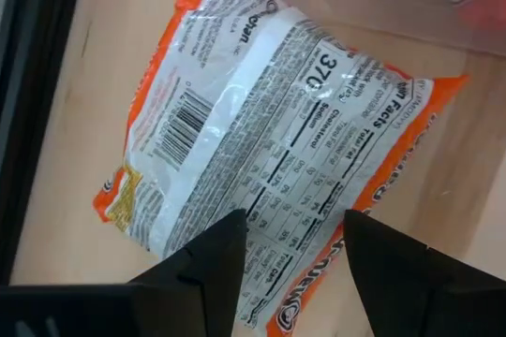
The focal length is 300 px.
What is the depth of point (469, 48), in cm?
14.0
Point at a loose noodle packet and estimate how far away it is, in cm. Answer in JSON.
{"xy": [263, 140], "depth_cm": 10.6}
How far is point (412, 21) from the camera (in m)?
0.143
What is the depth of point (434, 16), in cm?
14.2
